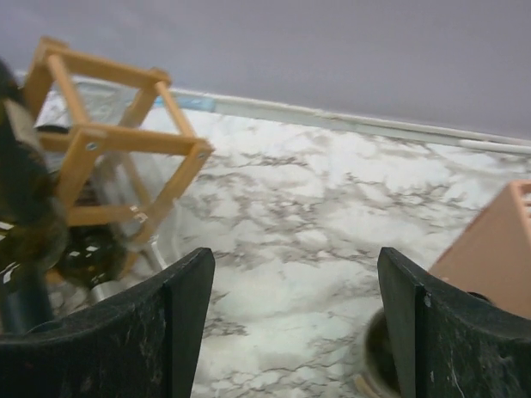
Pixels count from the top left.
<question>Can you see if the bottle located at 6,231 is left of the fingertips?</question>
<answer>yes</answer>
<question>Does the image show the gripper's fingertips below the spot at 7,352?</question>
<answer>no</answer>
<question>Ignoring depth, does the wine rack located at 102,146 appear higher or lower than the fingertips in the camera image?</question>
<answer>higher</answer>
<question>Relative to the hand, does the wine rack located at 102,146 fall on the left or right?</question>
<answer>left</answer>
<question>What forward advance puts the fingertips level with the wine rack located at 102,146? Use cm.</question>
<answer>15.1 centimetres</answer>
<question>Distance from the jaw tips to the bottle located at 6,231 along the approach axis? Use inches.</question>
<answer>2.5 inches</answer>
